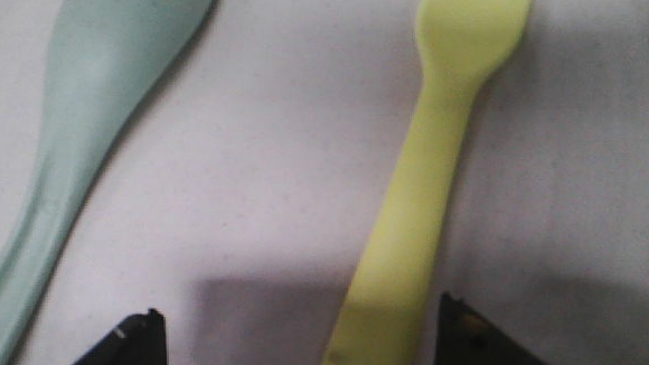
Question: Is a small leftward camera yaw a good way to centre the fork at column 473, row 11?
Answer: No

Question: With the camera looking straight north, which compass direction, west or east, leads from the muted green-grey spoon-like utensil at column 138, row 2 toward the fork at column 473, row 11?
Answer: East

